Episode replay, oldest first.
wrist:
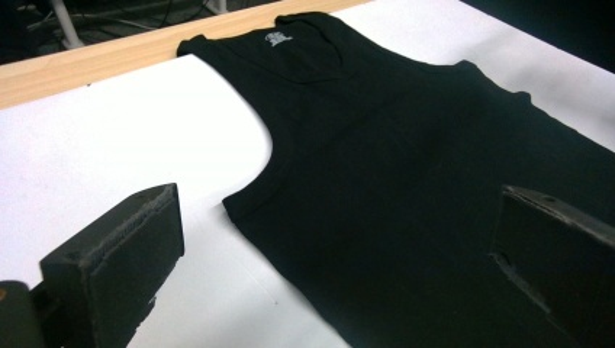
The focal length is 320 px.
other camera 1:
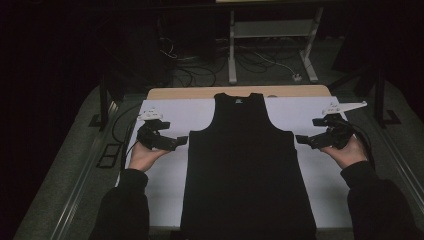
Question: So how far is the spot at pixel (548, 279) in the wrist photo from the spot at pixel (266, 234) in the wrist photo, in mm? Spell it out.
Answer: one hundred sixty-four millimetres

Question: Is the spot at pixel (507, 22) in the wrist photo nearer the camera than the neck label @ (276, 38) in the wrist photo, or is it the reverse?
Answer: the neck label @ (276, 38) in the wrist photo

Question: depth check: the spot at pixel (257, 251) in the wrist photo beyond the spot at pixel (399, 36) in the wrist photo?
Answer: no

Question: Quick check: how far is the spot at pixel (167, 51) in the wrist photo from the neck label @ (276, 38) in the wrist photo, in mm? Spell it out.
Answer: one hundred twenty-eight millimetres

